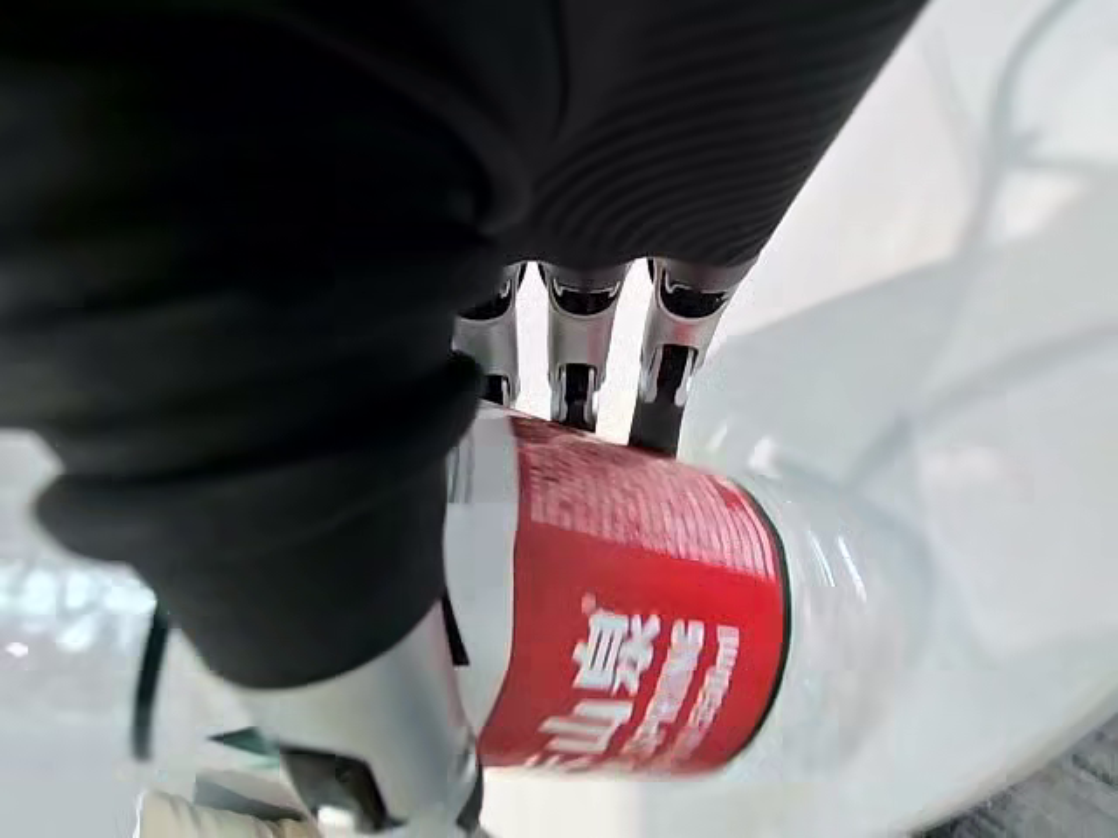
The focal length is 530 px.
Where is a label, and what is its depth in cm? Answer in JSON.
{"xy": [650, 592], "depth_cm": 10.4}
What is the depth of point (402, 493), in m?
0.060
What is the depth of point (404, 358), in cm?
5.5
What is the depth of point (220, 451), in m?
0.049
